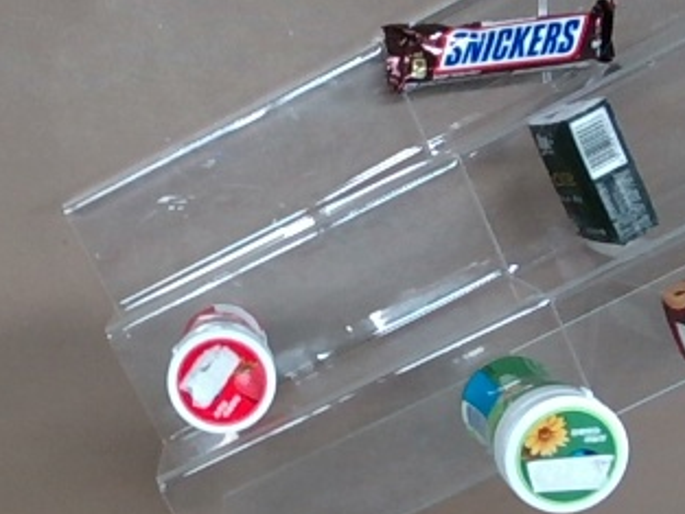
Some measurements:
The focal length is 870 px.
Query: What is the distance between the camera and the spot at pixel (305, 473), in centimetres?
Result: 55.1 centimetres
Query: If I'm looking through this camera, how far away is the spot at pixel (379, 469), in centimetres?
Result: 52.3 centimetres
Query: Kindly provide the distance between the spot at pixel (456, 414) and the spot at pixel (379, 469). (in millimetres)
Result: 57 millimetres
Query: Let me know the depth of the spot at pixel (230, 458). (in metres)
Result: 0.573 metres
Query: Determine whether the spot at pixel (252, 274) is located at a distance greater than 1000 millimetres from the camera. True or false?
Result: false
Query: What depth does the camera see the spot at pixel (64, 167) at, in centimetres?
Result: 54.8 centimetres
